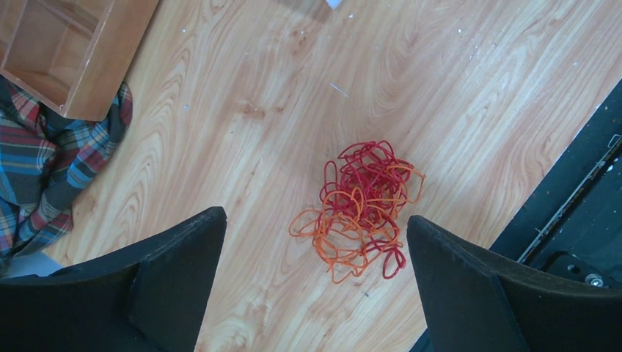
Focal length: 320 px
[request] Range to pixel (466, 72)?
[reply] ~29.4 centimeters
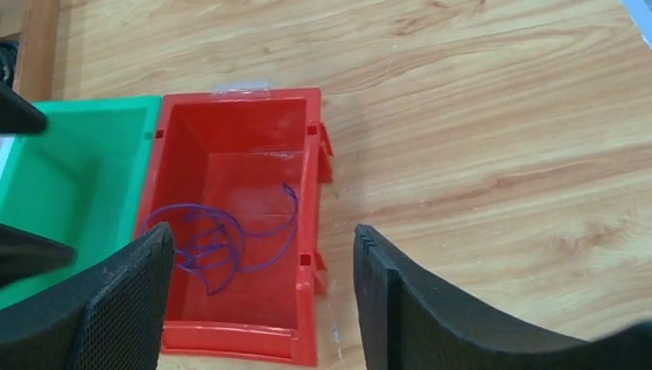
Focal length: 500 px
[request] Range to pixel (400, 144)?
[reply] ~40.9 centimeters
